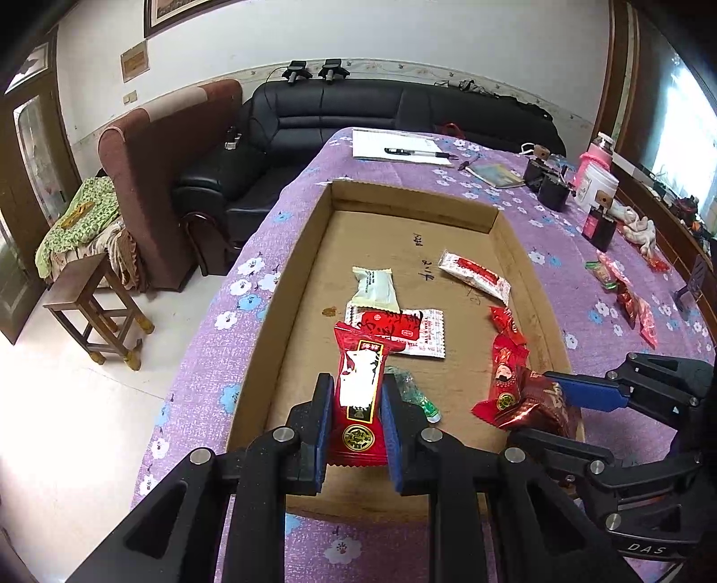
Operator: What's the front-to-back distance from pixel (347, 484) to pixel (575, 341), relative to the camera (mm)? Leave out the unit.
Robot: 70
Operator: I want to know how far pixel (315, 321) is from the camera. Measure in mm. Leave out the unit.
Robot: 209
Operator: What distance is pixel (356, 241) from the camera at (mm)? Leave out the unit.
Robot: 275
Operator: what depth is pixel (237, 460) at
Measure in mm. Leave out the unit.
Robot: 70
Operator: i need the depth for pixel (187, 432)
Measure in mm. Leave out the unit.
Robot: 144
Operator: Is pixel (554, 335) less than 400 millimeters from the camera?
Robot: yes
Operator: Pixel (237, 460) to pixel (315, 321), how far (mm)? Leave out the unit.
Robot: 144
